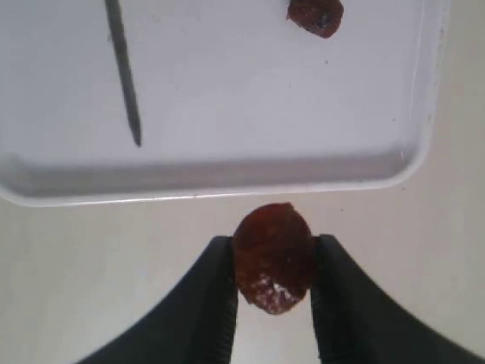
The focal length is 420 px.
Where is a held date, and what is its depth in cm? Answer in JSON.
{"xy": [272, 270], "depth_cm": 10.8}
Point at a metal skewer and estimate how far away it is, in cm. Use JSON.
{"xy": [121, 53], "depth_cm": 22.8}
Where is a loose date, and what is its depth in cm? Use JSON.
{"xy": [315, 10], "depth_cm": 21.6}
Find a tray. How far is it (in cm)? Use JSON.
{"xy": [210, 173], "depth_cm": 25.8}
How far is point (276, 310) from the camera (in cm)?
11.0
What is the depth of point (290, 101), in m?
0.252
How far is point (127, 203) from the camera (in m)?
0.258
